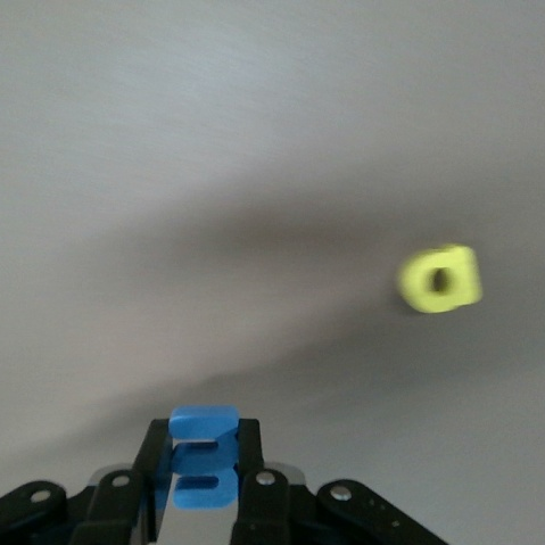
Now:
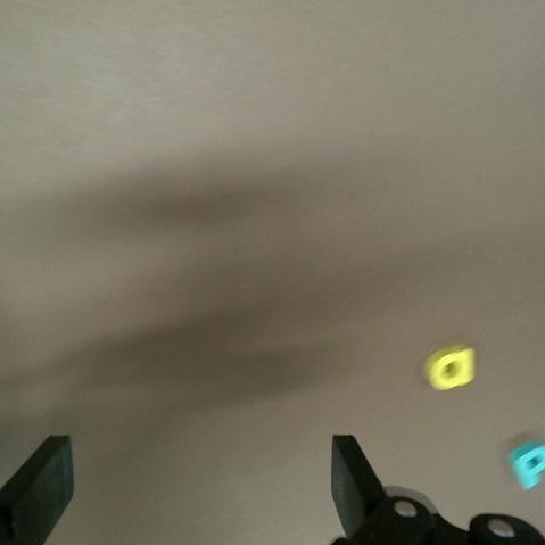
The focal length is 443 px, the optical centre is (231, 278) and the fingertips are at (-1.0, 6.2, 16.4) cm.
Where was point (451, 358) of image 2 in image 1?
[437, 264]
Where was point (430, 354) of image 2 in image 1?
[402, 259]
